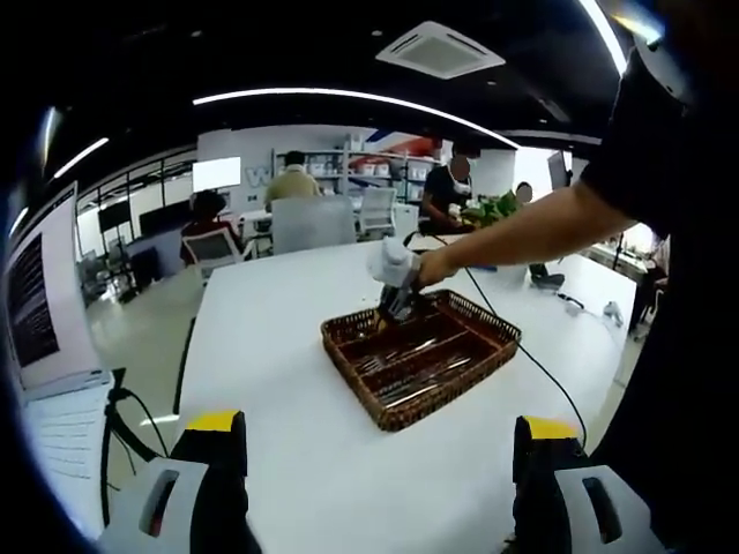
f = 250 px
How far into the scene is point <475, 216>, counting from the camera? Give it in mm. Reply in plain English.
The estimated depth of point <475, 216> from the camera is 893 millimetres.
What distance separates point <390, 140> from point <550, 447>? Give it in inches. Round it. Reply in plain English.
Point <550, 447> lies at a distance from point <390, 140> of about 217 inches.
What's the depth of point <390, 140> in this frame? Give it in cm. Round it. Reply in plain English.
The range from the camera to point <390, 140> is 438 centimetres.
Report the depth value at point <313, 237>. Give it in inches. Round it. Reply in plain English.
In this image, the depth of point <313, 237> is roughly 48 inches.
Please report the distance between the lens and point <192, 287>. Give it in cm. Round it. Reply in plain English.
Point <192, 287> has a depth from the camera of 247 centimetres.
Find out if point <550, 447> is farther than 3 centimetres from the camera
Yes.
